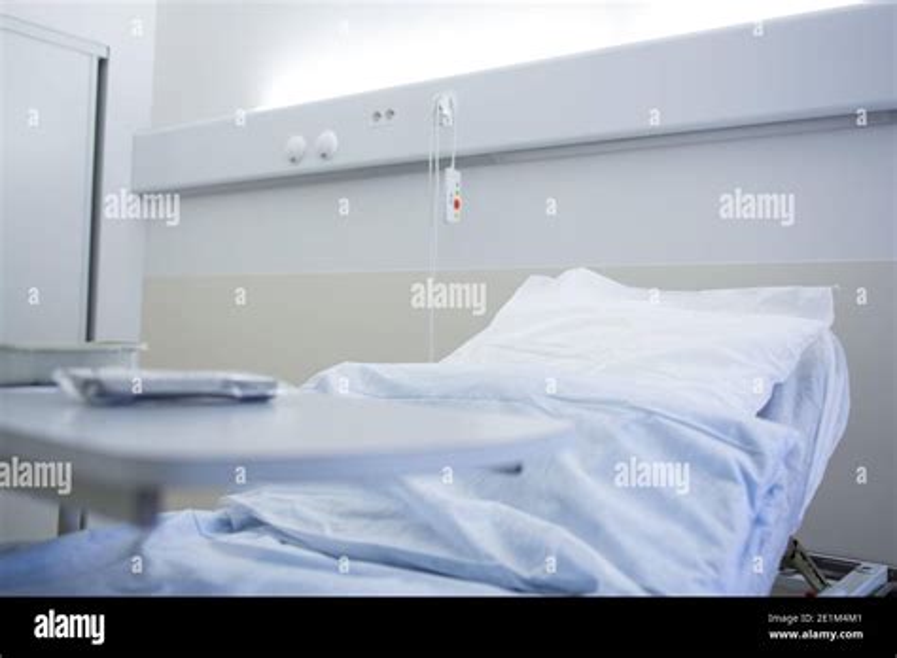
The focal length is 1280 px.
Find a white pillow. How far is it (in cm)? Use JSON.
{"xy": [659, 335], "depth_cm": 233.7}
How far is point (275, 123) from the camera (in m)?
3.48
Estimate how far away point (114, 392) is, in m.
1.54
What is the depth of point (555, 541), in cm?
173.8
